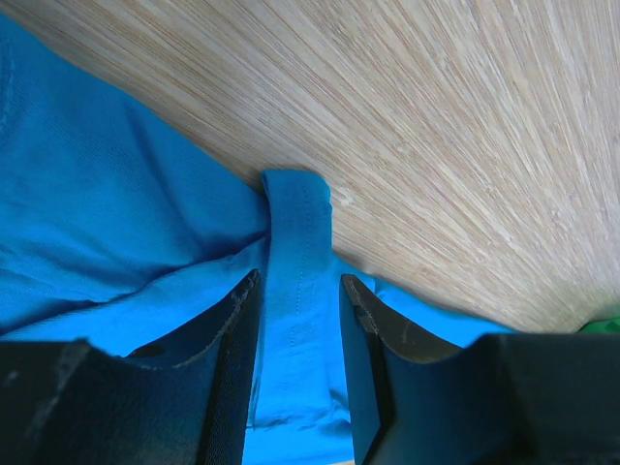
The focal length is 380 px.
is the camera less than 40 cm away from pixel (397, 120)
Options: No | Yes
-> Yes
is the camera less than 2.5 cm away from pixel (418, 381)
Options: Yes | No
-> No
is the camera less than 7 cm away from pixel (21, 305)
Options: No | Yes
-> No
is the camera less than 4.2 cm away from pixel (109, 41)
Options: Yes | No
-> No
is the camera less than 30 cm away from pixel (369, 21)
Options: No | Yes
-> Yes
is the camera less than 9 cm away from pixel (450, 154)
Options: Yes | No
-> No
